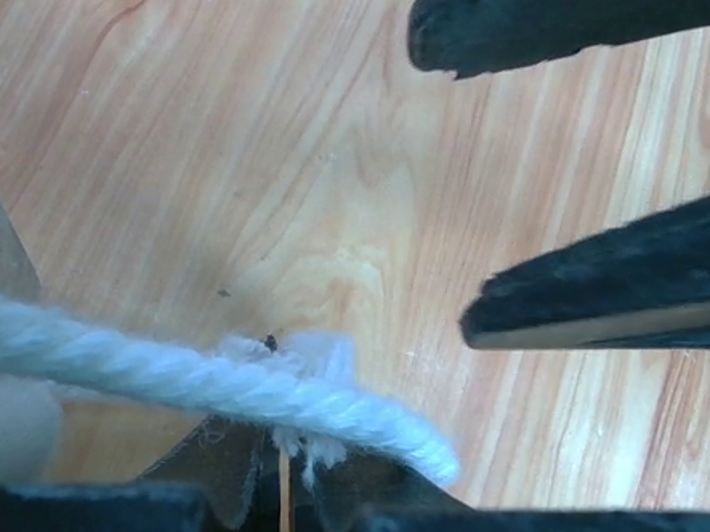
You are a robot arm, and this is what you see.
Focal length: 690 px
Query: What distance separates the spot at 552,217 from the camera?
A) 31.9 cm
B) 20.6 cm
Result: B
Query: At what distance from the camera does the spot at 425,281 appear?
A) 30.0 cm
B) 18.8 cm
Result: B
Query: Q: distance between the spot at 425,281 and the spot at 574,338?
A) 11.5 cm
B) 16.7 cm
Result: A
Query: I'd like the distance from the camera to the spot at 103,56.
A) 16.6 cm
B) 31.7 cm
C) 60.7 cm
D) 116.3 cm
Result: A
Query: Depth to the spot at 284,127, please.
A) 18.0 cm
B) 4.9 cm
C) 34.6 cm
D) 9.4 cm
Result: A
